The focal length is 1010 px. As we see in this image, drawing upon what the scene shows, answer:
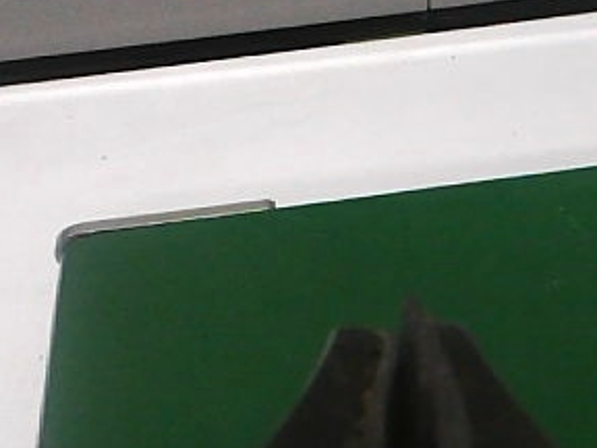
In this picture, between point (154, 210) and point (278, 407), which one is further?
point (154, 210)

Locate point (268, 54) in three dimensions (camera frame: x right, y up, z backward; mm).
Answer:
(-16, 90, -541)

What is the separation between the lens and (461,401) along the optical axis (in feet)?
0.324

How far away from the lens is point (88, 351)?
0.347 meters

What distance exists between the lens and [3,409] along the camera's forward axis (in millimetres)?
416

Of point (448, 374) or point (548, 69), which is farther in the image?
point (548, 69)

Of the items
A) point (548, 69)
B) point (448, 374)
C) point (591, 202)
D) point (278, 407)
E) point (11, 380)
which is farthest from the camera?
point (548, 69)

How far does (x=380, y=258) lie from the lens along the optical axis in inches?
14.05

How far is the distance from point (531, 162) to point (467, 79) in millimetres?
65

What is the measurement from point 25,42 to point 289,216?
231mm

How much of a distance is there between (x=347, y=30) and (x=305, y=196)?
116 mm

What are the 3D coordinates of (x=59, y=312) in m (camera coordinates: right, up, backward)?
(-0.081, -0.030, -0.359)

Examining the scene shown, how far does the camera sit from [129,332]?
350 millimetres

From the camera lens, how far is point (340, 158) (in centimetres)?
48.6

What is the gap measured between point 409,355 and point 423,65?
0.420 m

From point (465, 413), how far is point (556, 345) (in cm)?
24.1

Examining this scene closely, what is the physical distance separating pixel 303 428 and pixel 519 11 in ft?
1.563

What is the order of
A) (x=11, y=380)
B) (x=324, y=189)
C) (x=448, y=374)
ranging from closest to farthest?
(x=448, y=374) < (x=11, y=380) < (x=324, y=189)

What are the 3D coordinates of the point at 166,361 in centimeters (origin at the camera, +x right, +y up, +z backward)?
(-4.2, -4.5, -34.2)

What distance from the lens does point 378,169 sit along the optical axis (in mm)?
478

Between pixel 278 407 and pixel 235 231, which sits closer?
pixel 278 407

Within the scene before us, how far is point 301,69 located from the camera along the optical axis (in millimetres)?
530

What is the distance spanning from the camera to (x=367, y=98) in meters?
0.510
